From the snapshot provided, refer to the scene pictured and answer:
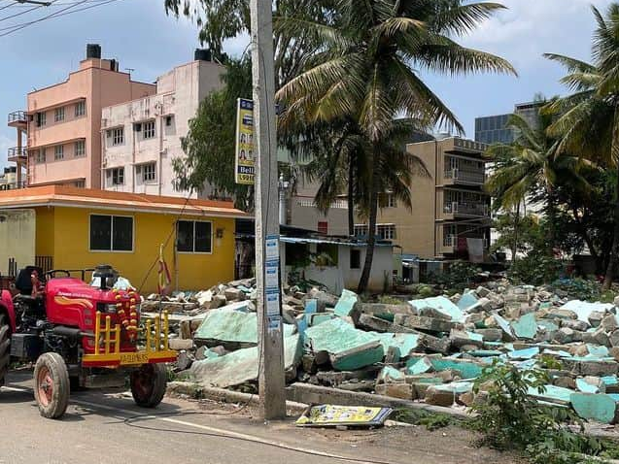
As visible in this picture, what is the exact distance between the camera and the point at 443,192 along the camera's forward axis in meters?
57.4

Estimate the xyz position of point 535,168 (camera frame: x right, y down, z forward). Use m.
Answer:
(11.97, -3.36, 43.26)

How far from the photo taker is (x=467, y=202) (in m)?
59.3

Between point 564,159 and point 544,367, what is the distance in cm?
3428

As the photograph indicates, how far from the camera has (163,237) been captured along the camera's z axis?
22.2 metres

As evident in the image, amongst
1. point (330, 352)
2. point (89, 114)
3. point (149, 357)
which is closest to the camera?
point (149, 357)

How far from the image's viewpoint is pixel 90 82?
52322 mm

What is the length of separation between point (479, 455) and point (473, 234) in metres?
52.6

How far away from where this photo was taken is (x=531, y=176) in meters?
43.2

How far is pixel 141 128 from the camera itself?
49.3 metres

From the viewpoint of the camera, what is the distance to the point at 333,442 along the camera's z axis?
8.85m

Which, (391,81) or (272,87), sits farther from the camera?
(391,81)

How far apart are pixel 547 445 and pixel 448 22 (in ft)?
68.5

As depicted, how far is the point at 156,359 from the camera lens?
10023 mm

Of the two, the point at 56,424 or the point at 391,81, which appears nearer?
the point at 56,424

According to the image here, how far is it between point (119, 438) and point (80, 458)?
3.49 ft

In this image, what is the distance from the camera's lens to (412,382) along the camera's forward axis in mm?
11211

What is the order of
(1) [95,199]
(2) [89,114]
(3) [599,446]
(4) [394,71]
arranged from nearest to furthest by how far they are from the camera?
(3) [599,446]
(1) [95,199]
(4) [394,71]
(2) [89,114]

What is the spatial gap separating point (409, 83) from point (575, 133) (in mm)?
10309

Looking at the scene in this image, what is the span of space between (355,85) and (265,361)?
16.8m

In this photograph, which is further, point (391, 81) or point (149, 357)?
point (391, 81)

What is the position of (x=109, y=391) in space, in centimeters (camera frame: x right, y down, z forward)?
(-302, 242, 1151)

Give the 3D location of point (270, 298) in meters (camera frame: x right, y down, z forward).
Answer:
(-0.52, 0.88, 10.30)
